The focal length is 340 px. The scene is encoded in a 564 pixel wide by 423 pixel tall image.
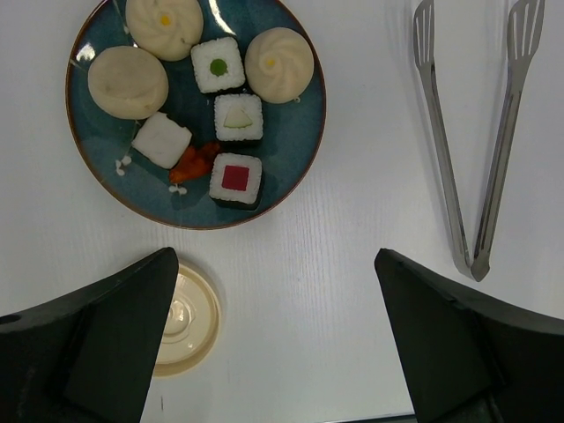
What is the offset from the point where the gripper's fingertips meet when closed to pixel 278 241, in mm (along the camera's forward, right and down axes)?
(189, -2, 7)

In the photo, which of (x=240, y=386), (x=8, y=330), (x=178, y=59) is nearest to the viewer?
(x=8, y=330)

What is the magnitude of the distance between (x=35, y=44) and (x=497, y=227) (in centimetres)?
47.5

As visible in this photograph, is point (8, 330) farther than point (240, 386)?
No

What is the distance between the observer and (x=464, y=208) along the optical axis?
1.163 ft

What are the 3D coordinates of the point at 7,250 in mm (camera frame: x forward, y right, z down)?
(314, -255, 33)

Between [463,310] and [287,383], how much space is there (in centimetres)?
31.7

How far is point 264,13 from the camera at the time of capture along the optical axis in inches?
11.42

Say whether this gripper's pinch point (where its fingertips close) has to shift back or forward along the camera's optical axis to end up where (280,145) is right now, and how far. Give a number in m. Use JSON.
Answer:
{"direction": "forward", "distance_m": 0.162}

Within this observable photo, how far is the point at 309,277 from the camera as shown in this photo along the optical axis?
0.346 meters

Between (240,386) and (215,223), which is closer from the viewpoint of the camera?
(215,223)

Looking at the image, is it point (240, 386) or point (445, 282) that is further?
point (240, 386)

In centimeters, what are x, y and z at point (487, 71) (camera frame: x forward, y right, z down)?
(33.9, 20.4, -14.3)

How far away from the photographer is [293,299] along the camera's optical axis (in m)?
0.348

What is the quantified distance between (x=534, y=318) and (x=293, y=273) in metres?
0.272

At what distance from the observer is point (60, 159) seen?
30.8 centimetres

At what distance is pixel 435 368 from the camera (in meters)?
0.097

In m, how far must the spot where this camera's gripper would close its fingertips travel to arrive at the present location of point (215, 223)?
0.164

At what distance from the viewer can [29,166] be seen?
1.006ft

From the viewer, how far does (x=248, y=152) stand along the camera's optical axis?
312 millimetres

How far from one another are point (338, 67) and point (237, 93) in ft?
0.333

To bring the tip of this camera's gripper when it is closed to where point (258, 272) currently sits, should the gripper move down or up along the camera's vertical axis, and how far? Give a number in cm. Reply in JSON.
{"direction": "down", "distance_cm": 3.8}

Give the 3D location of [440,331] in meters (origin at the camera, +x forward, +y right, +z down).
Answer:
(0.094, 0.043, 0.032)

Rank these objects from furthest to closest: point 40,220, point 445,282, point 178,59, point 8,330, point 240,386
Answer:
point 240,386 > point 40,220 > point 178,59 > point 445,282 > point 8,330

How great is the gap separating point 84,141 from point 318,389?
329mm

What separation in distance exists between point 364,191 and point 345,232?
0.147 ft

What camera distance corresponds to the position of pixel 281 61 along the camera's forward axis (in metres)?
0.269
